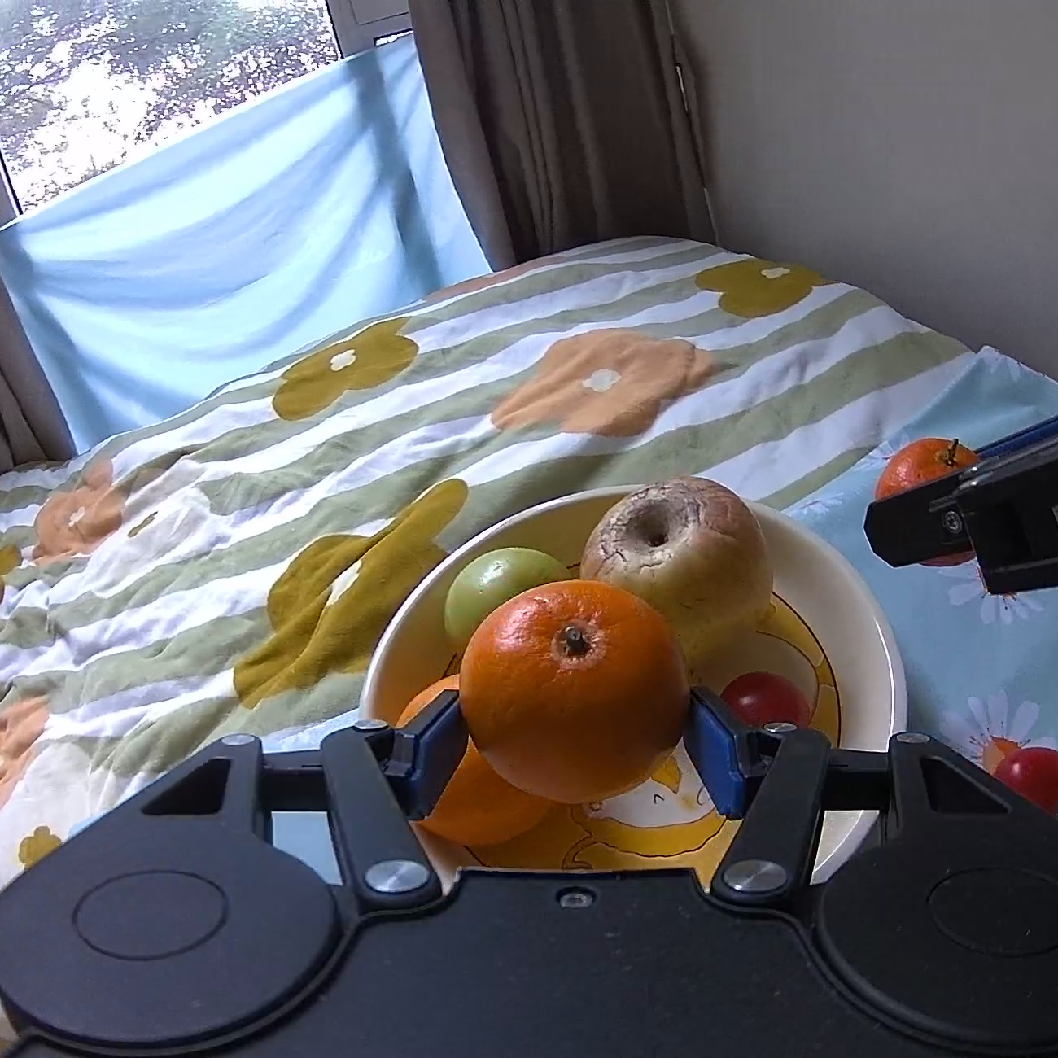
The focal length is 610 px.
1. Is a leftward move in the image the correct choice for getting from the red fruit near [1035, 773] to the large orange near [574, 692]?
yes
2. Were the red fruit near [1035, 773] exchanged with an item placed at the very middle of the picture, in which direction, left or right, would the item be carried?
right
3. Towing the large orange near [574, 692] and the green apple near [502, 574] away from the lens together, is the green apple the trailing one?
no
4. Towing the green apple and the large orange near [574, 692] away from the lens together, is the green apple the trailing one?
no
